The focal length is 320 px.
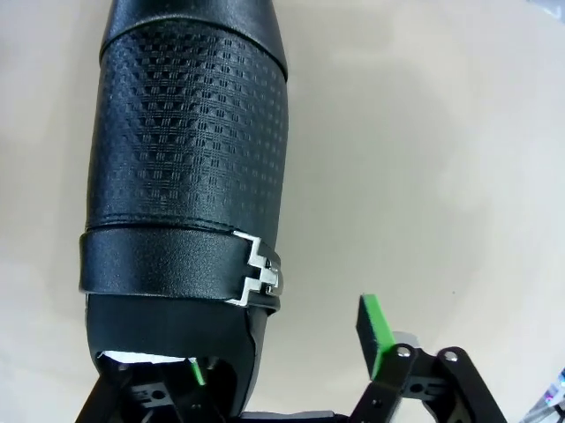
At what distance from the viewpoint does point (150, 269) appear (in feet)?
0.287

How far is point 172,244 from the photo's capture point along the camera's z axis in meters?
0.090

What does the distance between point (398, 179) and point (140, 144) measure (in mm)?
140

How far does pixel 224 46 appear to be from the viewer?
0.096 meters

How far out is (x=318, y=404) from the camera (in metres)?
0.258

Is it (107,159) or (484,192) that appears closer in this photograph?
(107,159)

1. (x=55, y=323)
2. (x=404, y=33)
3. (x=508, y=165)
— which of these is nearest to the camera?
(x=404, y=33)

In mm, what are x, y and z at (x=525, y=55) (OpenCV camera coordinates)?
(158, -106, 145)

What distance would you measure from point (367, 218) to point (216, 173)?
11.4 centimetres

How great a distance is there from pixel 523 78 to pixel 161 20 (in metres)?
0.208

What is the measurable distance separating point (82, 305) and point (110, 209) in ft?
0.520

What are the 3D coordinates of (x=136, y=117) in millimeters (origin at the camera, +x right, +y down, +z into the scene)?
(-46, -32, 90)

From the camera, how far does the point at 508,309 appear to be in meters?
0.233

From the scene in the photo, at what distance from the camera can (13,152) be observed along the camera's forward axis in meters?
0.149

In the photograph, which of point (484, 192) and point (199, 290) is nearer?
point (199, 290)

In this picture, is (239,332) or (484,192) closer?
(239,332)

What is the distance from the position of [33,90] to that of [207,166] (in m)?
0.143

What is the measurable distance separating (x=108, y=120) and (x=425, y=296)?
222mm

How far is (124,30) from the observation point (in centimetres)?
9.0

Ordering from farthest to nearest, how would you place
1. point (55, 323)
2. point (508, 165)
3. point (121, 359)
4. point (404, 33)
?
1. point (55, 323)
2. point (508, 165)
3. point (404, 33)
4. point (121, 359)

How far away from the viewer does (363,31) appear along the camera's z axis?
14.1 cm

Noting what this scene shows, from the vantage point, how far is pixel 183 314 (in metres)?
0.090

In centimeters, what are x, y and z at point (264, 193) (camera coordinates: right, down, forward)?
(-0.6, -0.9, 11.0)
